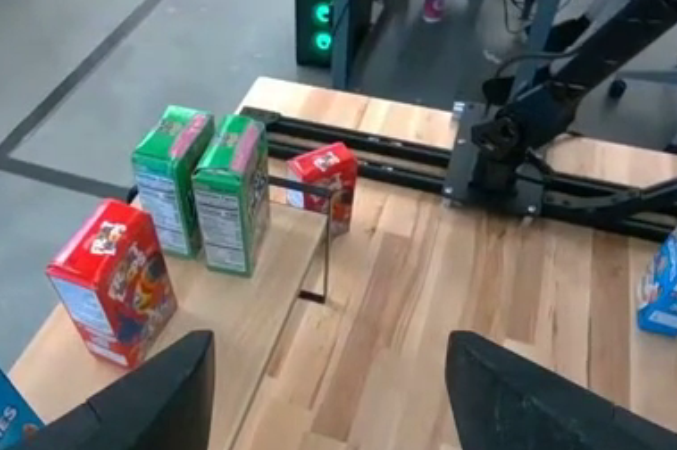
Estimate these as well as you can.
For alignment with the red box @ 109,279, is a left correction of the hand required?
Yes.
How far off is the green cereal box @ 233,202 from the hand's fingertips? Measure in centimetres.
35.3 cm, roughly.
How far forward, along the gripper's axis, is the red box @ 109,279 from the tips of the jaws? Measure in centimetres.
26.8 cm or so.
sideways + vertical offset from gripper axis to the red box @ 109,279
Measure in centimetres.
Shift 13.1 cm to the left and 9.2 cm down.
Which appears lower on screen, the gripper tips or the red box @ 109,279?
The gripper tips are lower in the photo.
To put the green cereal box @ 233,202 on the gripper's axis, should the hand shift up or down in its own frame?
The gripper should go down.
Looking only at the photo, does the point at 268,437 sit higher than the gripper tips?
No.
